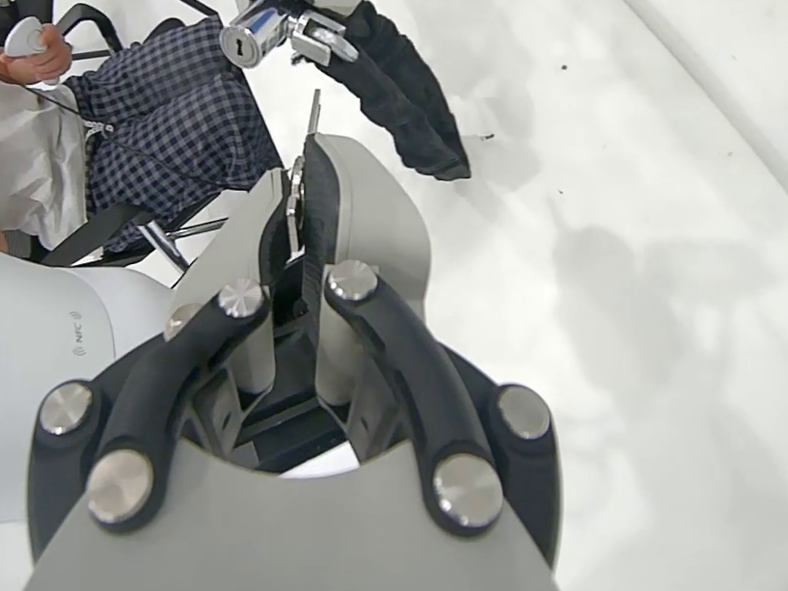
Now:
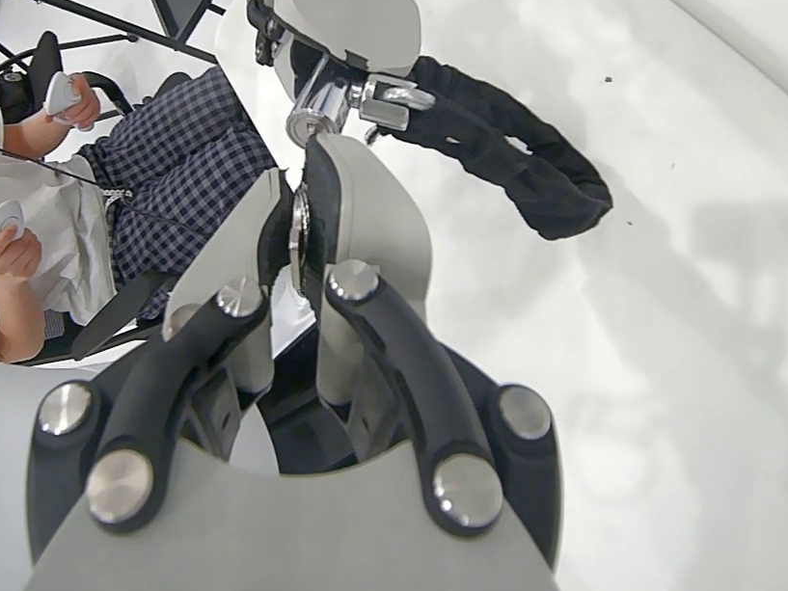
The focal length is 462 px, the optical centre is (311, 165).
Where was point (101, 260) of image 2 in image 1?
[76, 188]
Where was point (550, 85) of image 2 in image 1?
[514, 69]
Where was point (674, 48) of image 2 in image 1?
[624, 50]
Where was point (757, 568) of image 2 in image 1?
[626, 503]
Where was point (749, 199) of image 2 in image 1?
[664, 187]
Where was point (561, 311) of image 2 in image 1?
[492, 268]
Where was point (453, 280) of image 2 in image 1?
hidden
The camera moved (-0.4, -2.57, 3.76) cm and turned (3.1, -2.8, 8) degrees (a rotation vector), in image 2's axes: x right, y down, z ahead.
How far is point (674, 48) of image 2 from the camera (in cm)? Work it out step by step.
Match in image 1: (624, 50)
Lens distortion: too large to triangulate
Estimated depth ≈ 31.0 cm
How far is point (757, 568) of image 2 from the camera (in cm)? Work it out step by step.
Match in image 1: (626, 503)
Lens distortion: too large to triangulate
Estimated depth ≈ 23.6 cm
